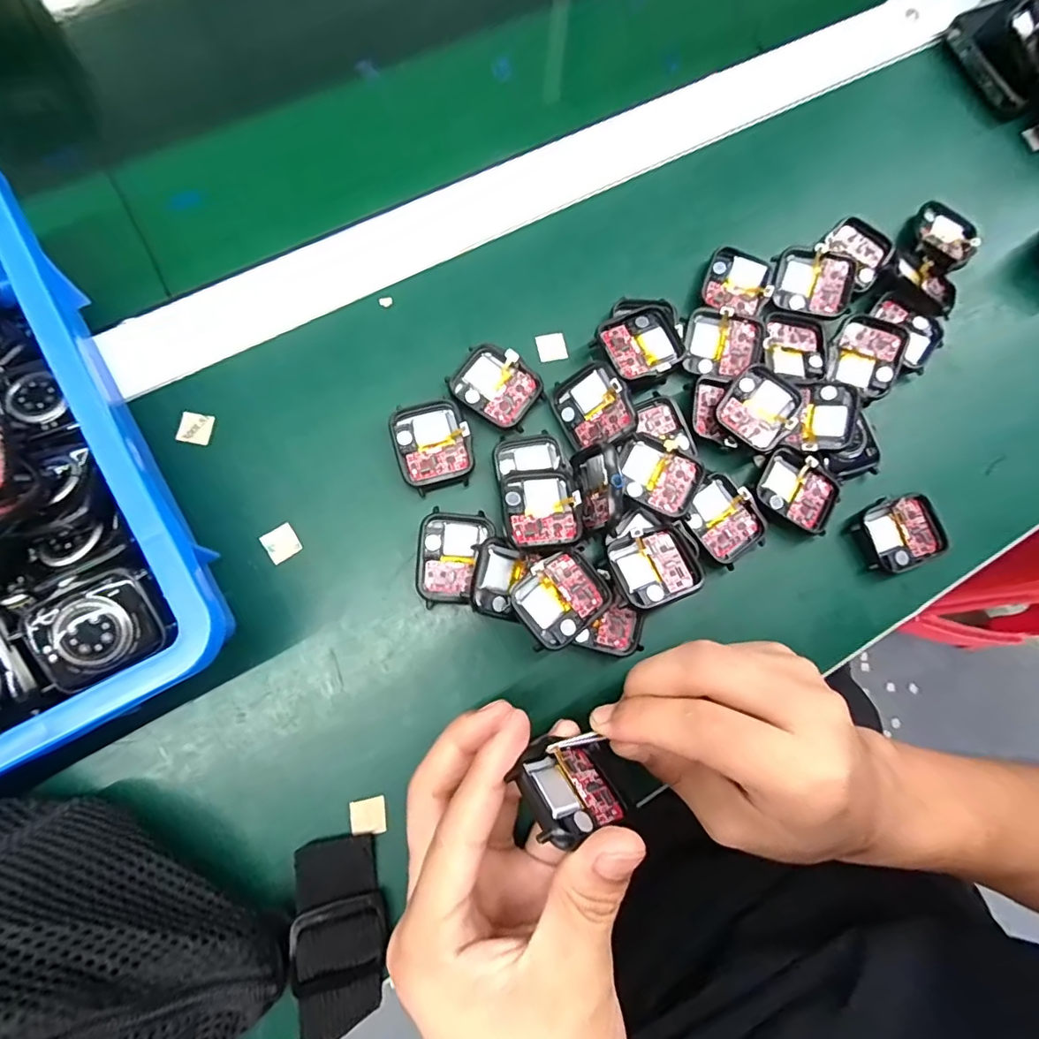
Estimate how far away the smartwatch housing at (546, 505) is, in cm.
26.1
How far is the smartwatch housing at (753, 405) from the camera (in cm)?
28.3
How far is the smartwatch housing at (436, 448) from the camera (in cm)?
27.2
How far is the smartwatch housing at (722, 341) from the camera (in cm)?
29.1
